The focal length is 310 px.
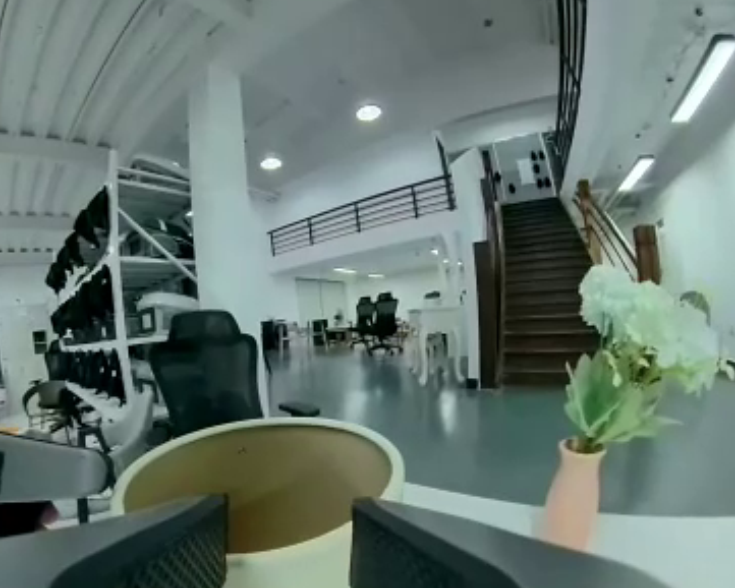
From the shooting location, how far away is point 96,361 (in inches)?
48.54

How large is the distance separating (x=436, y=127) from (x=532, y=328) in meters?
4.271

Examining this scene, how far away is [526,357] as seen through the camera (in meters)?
2.786

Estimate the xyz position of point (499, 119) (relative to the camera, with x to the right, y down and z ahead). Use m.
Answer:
(2.323, -2.982, 5.092)

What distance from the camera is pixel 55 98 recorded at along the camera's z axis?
136.7 cm

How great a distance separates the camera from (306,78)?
3.771 metres

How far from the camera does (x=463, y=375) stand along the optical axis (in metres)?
2.896

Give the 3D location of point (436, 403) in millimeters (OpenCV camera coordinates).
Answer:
(564, 837, 2347)

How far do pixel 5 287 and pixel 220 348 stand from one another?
4769mm

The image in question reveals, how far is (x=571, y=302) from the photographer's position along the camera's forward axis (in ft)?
10.084

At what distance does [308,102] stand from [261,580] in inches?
204.03

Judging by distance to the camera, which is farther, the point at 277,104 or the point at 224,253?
the point at 277,104

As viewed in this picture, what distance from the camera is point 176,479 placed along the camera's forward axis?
17.0 cm

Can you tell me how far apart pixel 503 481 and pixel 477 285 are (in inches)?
67.30

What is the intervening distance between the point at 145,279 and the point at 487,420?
235.6cm

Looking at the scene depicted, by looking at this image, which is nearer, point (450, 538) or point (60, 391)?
point (450, 538)

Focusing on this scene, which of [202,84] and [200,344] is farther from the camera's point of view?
[202,84]

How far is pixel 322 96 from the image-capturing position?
4216 mm

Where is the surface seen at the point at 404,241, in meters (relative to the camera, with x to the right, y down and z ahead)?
(0.657, -0.940, 5.652)

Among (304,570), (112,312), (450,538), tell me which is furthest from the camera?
(112,312)

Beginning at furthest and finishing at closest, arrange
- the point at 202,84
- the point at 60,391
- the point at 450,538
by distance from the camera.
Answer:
the point at 60,391
the point at 202,84
the point at 450,538

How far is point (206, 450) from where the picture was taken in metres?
0.204

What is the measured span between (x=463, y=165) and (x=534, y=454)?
2.725m
